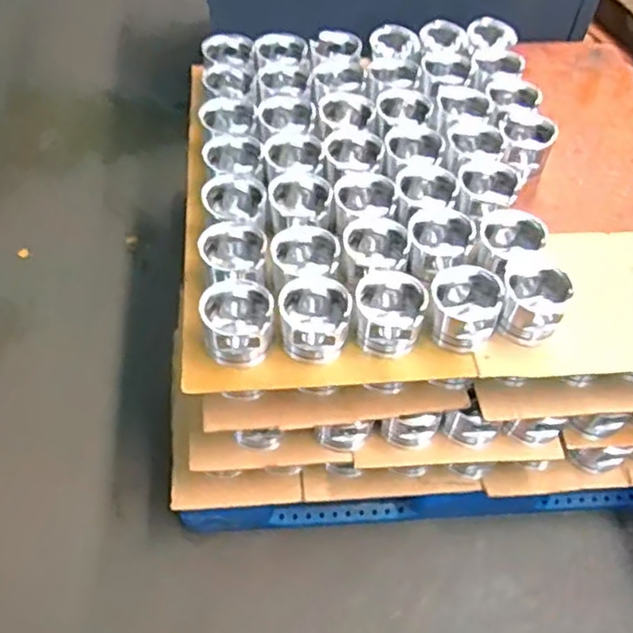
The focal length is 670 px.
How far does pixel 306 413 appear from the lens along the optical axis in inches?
46.10

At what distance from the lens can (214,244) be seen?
3.807 ft

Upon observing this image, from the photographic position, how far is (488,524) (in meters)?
1.457

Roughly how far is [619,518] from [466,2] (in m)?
1.343

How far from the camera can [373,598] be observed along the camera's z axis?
4.486 feet

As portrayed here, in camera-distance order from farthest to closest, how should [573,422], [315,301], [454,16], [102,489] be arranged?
[454,16]
[102,489]
[573,422]
[315,301]

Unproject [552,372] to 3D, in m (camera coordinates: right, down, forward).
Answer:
(0.392, 0.093, 1.119)

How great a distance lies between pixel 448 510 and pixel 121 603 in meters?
0.680

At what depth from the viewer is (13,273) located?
70.53 inches

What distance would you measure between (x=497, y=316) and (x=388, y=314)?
0.585 feet

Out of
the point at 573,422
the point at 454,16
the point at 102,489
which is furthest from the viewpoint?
the point at 454,16

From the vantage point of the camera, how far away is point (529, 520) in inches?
58.36

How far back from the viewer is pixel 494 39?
1.546 m

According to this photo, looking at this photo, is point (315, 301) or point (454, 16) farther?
point (454, 16)

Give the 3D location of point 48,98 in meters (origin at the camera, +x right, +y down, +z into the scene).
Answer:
(-0.836, -0.679, 2.101)

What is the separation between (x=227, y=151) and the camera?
1292 mm

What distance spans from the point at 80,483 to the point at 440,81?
3.816ft

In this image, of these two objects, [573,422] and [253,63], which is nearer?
[573,422]

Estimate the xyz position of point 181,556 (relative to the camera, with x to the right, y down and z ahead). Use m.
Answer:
(-0.270, 0.478, 1.346)

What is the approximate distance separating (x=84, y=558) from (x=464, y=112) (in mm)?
1199

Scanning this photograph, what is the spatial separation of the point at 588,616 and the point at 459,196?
85.2 centimetres

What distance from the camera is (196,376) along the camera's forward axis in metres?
1.084
